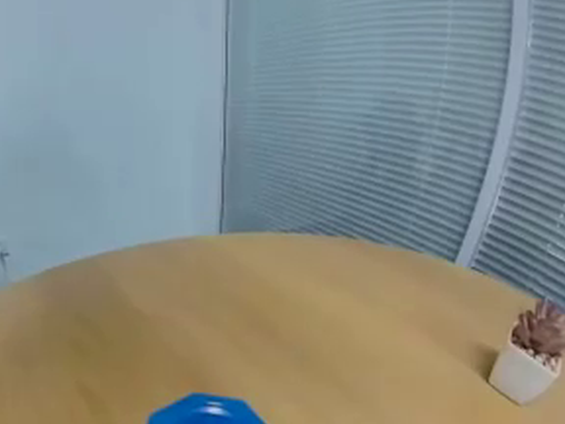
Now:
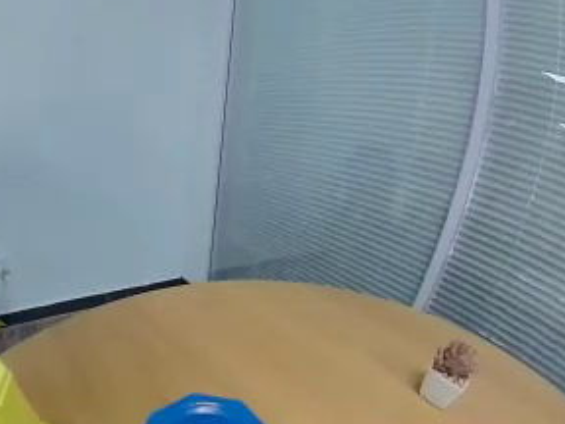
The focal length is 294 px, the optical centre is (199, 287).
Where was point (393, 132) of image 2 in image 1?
[417, 78]
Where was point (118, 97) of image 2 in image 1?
[112, 65]
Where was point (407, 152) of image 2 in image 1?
[435, 99]
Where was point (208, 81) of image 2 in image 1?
[209, 44]
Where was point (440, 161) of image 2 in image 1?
[475, 108]
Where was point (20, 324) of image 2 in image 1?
hidden
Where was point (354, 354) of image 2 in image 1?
[386, 336]
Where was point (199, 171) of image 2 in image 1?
[203, 142]
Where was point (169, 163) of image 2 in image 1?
[171, 135]
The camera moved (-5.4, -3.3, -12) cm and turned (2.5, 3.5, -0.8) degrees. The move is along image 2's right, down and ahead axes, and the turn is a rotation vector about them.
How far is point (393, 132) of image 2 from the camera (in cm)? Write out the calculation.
Same point in image 1: (417, 78)
Lens distortion: too large to triangulate
Depth by eye: about 71.7 cm
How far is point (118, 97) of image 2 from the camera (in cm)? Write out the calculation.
Same point in image 1: (112, 65)
Lens distortion: too large to triangulate
Depth by eye: about 122.5 cm
